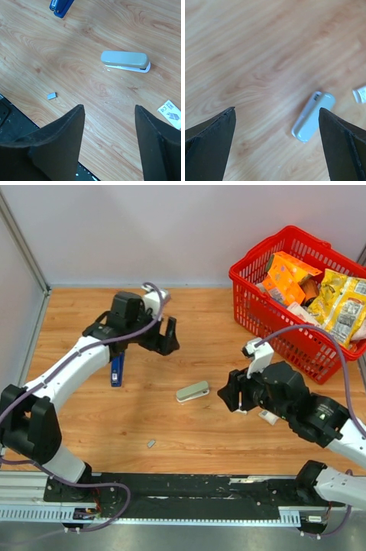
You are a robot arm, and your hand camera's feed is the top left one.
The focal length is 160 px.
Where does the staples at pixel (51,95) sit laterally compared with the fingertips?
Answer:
Left 14.1 cm.
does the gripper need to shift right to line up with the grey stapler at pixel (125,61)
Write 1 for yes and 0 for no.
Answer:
1
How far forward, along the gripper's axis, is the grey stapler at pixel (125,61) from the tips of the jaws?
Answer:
17.1 cm.
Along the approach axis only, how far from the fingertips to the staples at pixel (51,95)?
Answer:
16.5 cm.
